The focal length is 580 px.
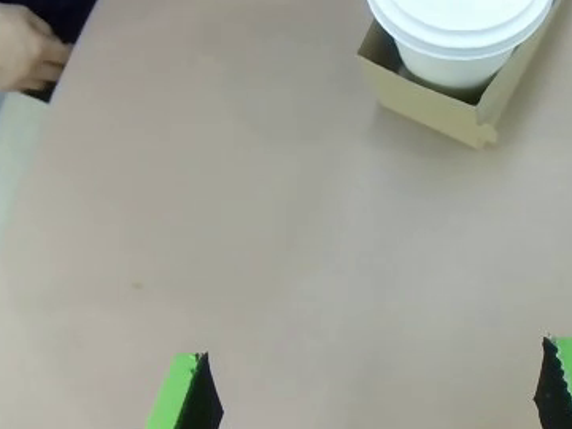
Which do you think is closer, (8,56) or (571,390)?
(571,390)

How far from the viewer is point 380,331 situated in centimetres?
39.4

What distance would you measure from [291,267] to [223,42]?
19.7 cm

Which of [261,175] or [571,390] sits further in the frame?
[261,175]

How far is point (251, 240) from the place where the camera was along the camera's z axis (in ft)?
1.42

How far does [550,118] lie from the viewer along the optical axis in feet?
1.23

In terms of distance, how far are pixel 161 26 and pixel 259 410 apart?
33.4 cm

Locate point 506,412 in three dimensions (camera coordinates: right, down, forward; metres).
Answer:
(0.147, 0.137, 0.358)

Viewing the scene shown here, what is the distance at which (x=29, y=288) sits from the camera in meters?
0.50

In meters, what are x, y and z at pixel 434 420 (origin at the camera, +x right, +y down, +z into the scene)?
(0.100, 0.143, 0.373)

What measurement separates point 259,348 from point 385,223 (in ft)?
0.43

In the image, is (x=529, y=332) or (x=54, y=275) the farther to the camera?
(x=54, y=275)

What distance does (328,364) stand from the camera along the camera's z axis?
40.2 cm

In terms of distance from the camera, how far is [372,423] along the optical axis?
386mm

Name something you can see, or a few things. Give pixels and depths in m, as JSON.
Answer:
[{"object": "carrier", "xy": [445, 105], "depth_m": 0.329}]

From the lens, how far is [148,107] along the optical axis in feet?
1.58

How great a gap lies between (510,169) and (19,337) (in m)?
0.45

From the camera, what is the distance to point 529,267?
1.204 feet
